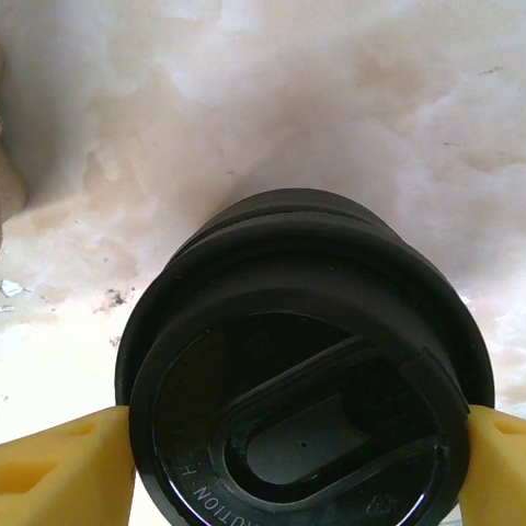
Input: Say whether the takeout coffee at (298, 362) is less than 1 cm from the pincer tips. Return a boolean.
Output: False
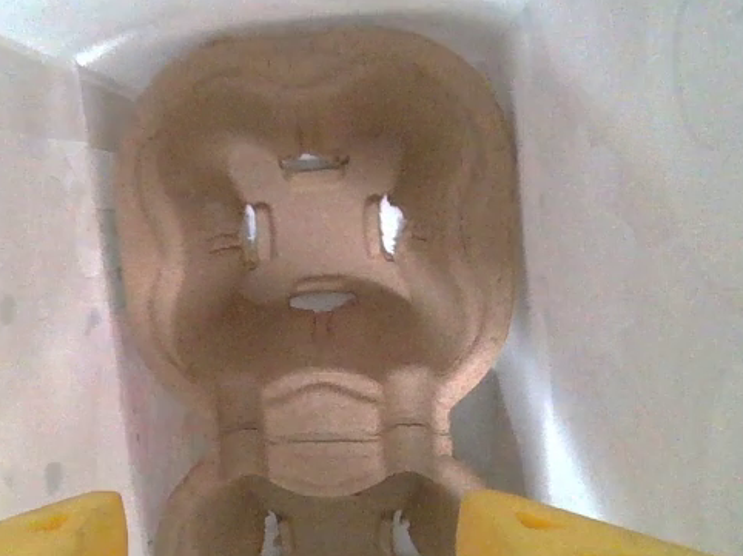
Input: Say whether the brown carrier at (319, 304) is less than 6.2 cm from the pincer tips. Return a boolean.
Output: False
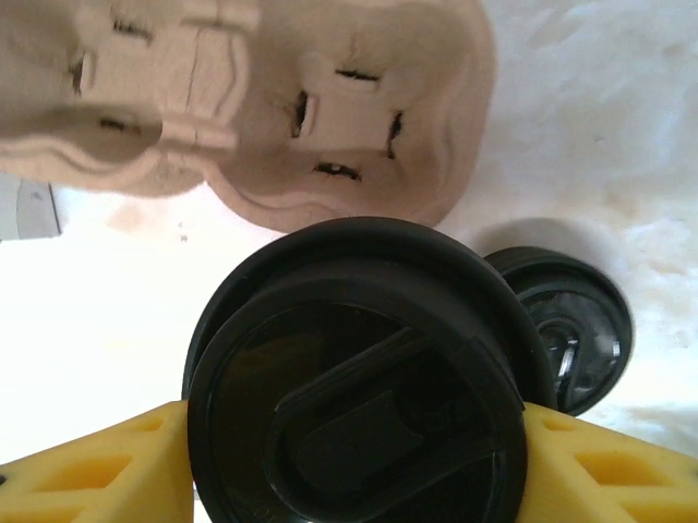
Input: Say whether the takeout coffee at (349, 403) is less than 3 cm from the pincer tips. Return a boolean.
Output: True
